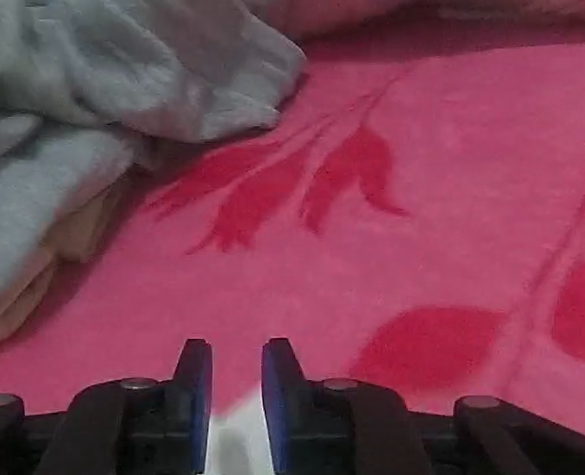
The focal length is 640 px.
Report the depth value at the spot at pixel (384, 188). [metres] 0.311 metres or so.
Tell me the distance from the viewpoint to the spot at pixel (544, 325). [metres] The depth is 0.233 metres.
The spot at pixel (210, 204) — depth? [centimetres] Estimated at 33.5 centimetres.
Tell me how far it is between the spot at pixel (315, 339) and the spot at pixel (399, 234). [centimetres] I'd say 6.5 centimetres.
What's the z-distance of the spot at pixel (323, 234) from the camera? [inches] That's 11.8 inches.
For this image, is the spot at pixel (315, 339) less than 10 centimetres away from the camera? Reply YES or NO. NO
